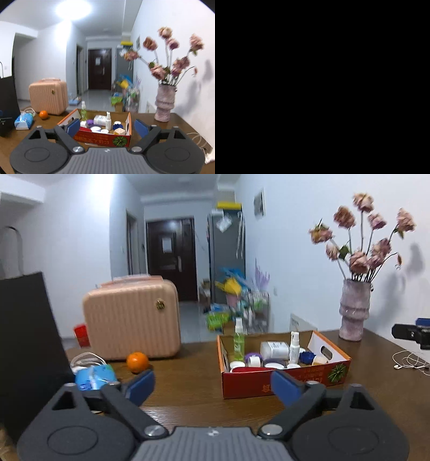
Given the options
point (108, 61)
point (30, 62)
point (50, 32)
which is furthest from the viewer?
point (108, 61)

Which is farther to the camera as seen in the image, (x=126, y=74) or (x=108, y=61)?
(x=108, y=61)

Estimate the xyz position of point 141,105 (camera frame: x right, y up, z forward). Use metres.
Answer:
(0.680, -0.195, 1.903)

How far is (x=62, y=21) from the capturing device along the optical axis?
7.314ft

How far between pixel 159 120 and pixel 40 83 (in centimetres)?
86.8

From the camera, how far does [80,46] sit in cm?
361.1

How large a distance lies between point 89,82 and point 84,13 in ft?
10.960

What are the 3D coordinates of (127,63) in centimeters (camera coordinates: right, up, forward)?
(59.4, 100.1, 296.5)

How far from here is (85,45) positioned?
422.2cm

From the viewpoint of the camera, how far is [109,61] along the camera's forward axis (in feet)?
15.221

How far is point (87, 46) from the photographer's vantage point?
447.9 cm

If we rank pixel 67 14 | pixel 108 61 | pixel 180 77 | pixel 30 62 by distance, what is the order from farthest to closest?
pixel 108 61 > pixel 30 62 > pixel 67 14 > pixel 180 77

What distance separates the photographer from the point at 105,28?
10.580 ft

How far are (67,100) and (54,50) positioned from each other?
2.659 metres

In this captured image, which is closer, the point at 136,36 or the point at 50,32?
the point at 136,36

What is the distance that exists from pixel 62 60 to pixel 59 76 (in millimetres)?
510

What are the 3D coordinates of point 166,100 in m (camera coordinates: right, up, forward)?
(0.346, -0.030, 0.521)

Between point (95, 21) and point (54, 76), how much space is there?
2.215 m

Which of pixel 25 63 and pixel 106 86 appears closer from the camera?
pixel 25 63

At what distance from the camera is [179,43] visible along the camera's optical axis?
1.914 ft

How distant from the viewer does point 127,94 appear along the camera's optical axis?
2334mm

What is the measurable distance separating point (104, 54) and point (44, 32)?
295.9cm

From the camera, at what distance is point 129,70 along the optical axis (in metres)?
3.007
